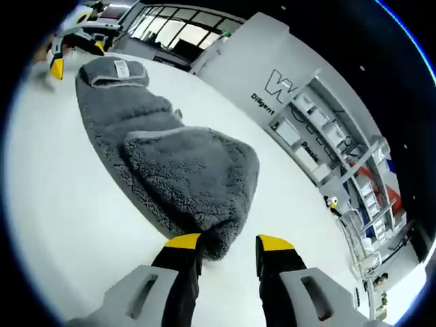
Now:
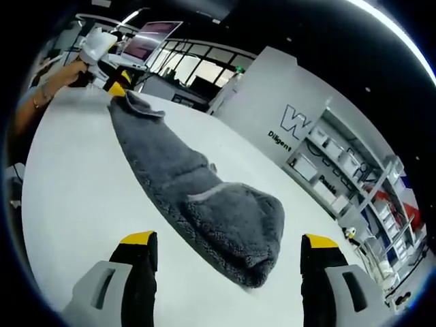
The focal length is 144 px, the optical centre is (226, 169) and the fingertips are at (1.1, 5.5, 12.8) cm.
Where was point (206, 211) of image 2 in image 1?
[148, 151]
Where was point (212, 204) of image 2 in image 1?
[161, 145]
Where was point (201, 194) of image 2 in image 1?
[148, 131]
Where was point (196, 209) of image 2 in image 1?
[135, 148]
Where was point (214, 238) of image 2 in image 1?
[153, 186]
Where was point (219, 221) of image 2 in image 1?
[162, 162]
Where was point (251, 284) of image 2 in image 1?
[208, 255]
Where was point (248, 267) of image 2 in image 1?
[200, 230]
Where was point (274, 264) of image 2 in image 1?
[241, 229]
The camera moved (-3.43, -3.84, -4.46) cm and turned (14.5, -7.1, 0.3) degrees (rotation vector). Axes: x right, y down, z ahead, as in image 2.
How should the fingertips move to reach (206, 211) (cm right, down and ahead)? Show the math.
Same point in image 1: (148, 151)
Lens distortion: too large to triangulate
Estimated depth ≈ 18.0 cm
Right of the camera ≈ -2.6 cm
Down from the camera ≈ 5.4 cm
From the fingertips = (right, down, depth) - fingertips = (-2.6, 5.4, 18.0) - (1.1, 5.5, 12.8) = (-3.7, -0.1, 5.2) cm
Would closing now pinch that exact spot? no
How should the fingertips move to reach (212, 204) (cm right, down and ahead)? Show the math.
Same point in image 1: (161, 145)
Lens distortion: too large to triangulate
Estimated depth ≈ 19.9 cm
Right of the camera = (x - centre x) · depth / focal length = (212 - 226) · 19.9 / 144 = -1.9 cm
Down from the camera = (y - centre y) · depth / focal length = (204 - 169) · 19.9 / 144 = 4.8 cm
From the fingertips = (right, down, depth) - fingertips = (-1.9, 4.8, 19.9) - (1.1, 5.5, 12.8) = (-3.0, -0.7, 7.1) cm
Would closing now pinch that exact spot? no
